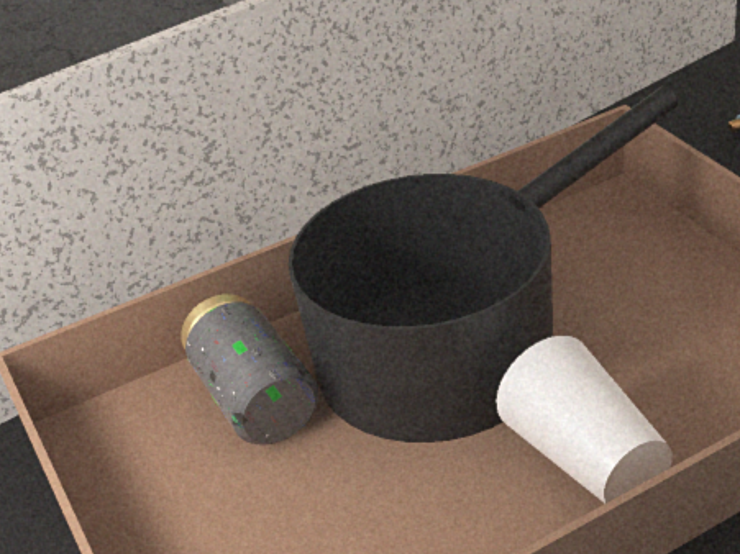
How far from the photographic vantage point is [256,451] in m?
0.921

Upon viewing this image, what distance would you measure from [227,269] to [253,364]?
12.8 centimetres

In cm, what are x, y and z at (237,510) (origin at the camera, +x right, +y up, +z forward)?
(-9.5, -16.9, 87.6)

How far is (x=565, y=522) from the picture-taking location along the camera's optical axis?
0.819 meters

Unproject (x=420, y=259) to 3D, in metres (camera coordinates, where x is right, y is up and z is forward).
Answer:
(0.044, 0.015, 1.034)

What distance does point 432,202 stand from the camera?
3.280ft

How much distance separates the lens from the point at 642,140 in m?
1.104

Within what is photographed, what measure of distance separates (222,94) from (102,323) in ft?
1.398

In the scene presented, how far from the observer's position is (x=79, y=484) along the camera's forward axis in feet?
3.024

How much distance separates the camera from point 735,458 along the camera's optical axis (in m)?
0.769

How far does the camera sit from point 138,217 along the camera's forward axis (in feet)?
4.352

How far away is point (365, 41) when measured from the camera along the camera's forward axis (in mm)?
1402

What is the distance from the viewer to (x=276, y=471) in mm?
901

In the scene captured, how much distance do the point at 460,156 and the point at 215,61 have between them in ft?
1.314

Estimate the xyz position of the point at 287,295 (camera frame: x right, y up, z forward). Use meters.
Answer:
(-0.070, -0.016, 1.040)
